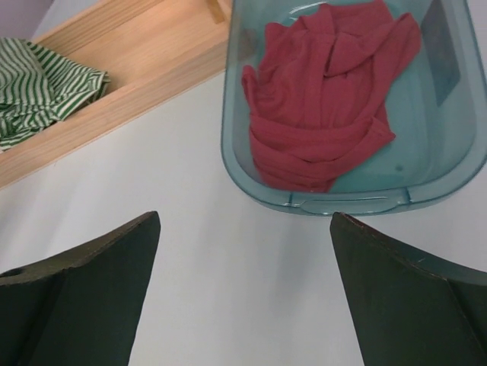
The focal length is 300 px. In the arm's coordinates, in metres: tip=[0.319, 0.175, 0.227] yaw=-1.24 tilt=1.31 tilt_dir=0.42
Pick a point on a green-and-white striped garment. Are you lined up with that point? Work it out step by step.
Green-and-white striped garment: at (44, 87)
Going straight down, the gripper lands at: (300, 270)
Gap right in the image ≈ -0.348 m
Gap up in the image ≈ 0.264 m
Image right, in the arm's axes = (cos(yaw), sin(yaw)) = (cos(-1.24), sin(-1.24)) = (0.325, -0.946)
Image up, in the arm's axes = (-sin(yaw), cos(yaw)) = (0.946, 0.325)
Move = gap right × image right + gap up × image up = -0.348 × (0.325, -0.946) + 0.264 × (0.946, 0.325) = (0.137, 0.415) m
New position = tip + move = (0.319, 0.175) + (0.137, 0.415) = (0.456, 0.590) m
Distance to move = √(0.137² + 0.415²) = 0.437 m
Lined up (within 0.02 m)? 0.437 ≥ 0.02, so no
